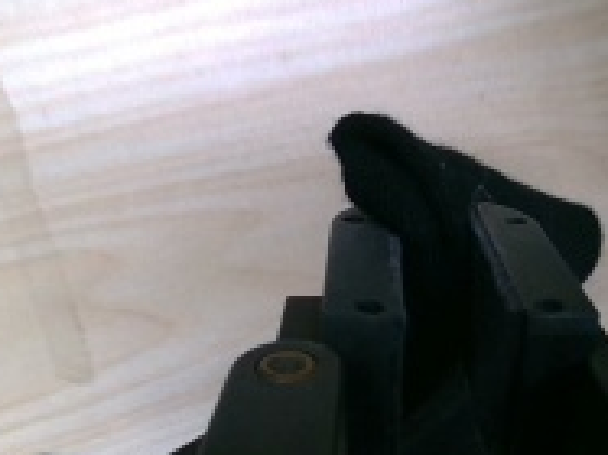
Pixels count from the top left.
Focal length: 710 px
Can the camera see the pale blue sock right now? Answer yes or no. No.
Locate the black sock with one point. (456, 206)
